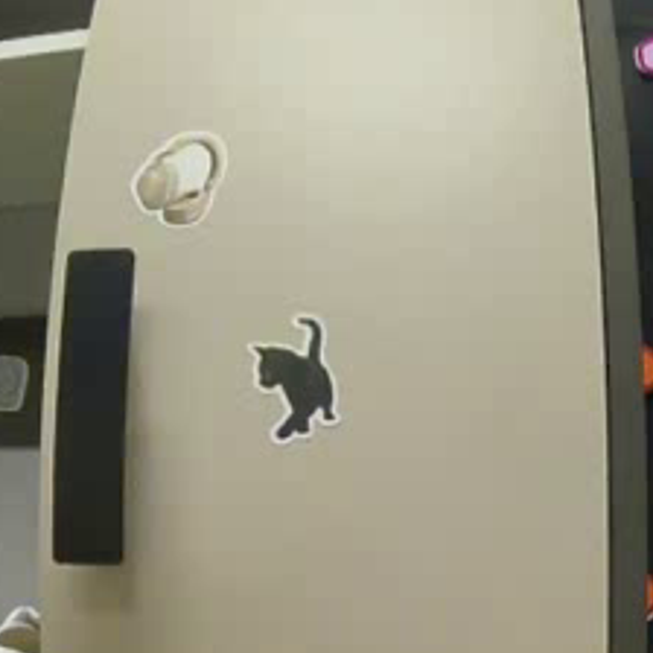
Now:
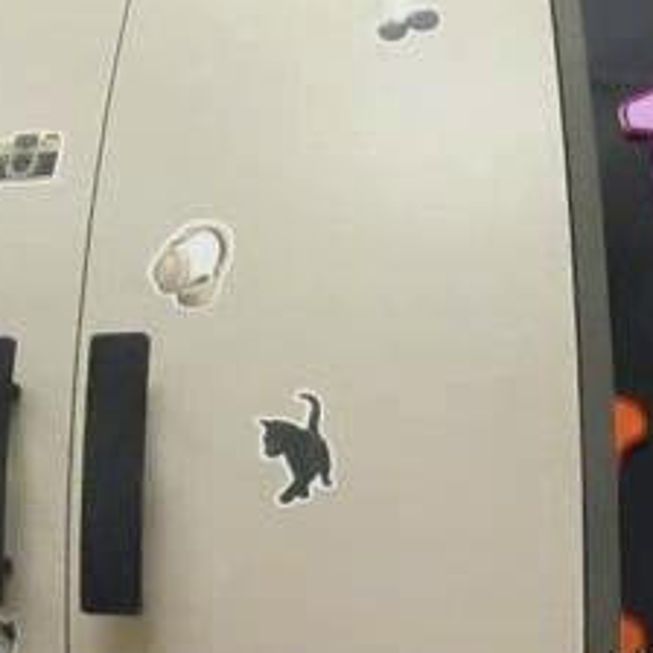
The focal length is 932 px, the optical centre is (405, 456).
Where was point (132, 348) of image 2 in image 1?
[114, 265]
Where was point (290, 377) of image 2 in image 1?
[287, 301]
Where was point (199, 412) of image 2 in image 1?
[189, 339]
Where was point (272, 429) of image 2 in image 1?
[268, 358]
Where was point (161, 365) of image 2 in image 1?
[147, 286]
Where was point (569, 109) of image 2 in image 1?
[591, 29]
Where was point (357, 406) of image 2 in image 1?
[361, 333]
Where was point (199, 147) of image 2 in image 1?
[193, 64]
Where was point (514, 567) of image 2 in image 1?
[533, 510]
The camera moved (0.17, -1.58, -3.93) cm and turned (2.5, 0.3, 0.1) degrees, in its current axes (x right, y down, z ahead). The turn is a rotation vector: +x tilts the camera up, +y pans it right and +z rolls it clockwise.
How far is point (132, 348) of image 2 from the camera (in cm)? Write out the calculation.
In image 1: (114, 265)
Lens distortion: too large to triangulate
Depth by eye: about 42.5 cm
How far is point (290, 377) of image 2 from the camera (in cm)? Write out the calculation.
In image 1: (287, 301)
Lens distortion: too large to triangulate
Depth by eye: about 45.4 cm
